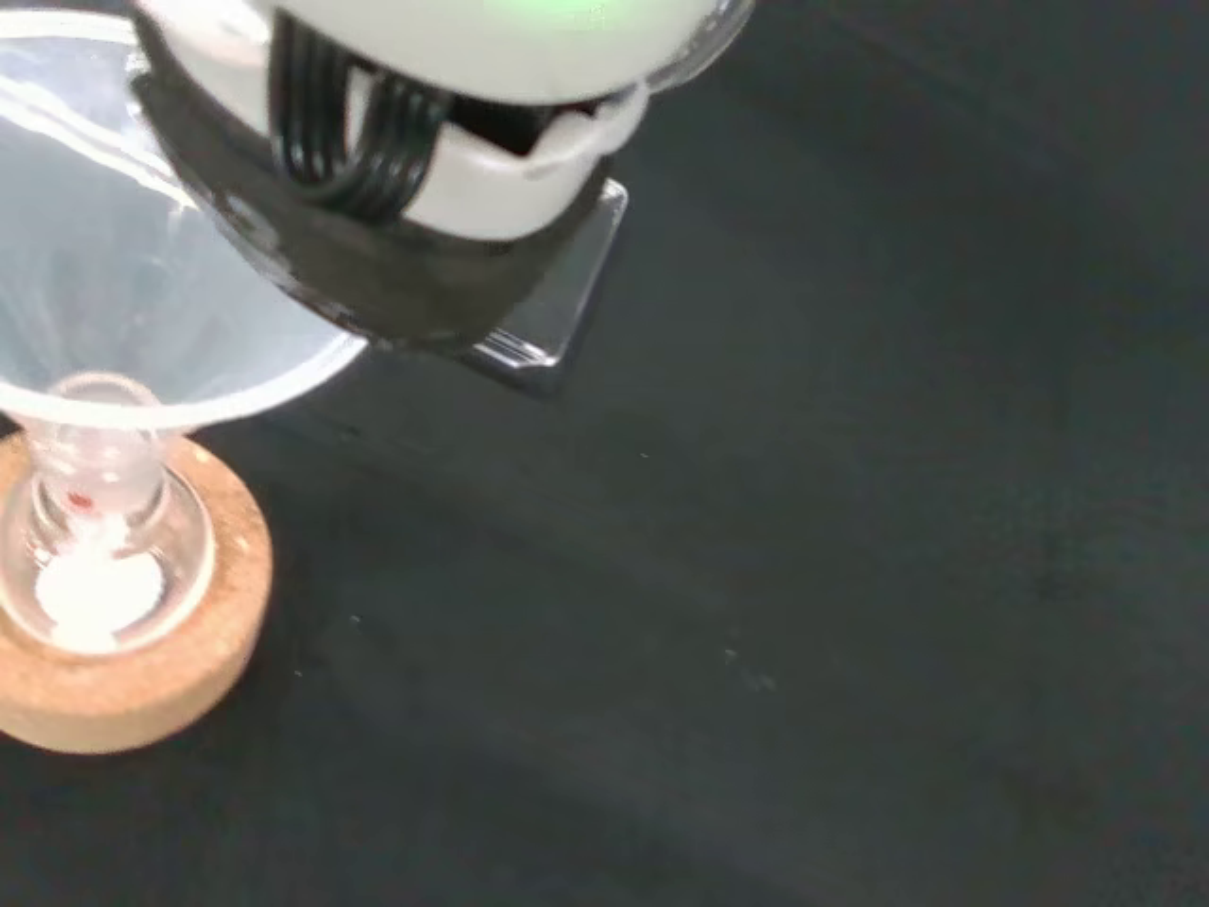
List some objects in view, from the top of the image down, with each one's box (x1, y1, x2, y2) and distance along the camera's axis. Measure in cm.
1. clear plastic funnel: [0, 11, 365, 654], 22.9 cm
2. round cork stand: [0, 435, 272, 754], 27.0 cm

